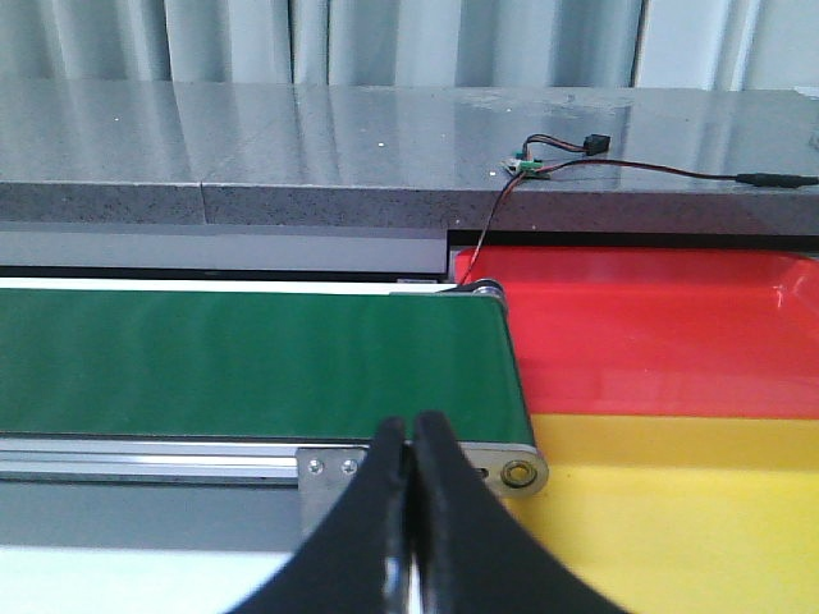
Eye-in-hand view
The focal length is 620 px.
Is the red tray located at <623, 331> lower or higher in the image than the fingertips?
In the image, the red tray located at <623, 331> appears higher than the fingertips.
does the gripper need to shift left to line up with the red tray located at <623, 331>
No
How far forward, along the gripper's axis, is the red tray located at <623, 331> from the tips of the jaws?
Counting only the direction the gripper points, the red tray located at <623, 331> is ahead of the jaw tips by 0.372 m.
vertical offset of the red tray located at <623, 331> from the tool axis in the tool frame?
The up/down move of the end effector in its own frame that lines it up with the red tray located at <623, 331> is 0.140 m down.
